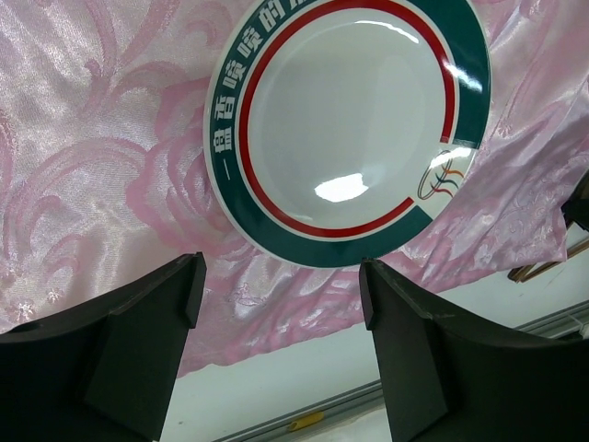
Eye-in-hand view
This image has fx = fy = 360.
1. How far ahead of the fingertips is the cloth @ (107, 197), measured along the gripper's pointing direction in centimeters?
Estimated 6.2 cm.
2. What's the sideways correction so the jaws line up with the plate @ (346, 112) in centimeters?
Roughly 3.9 cm to the right for the plate.
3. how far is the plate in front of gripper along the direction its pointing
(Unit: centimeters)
12.4 cm along the approach axis.
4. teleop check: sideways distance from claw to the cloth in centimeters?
Best guess: 10.4 cm to the left.
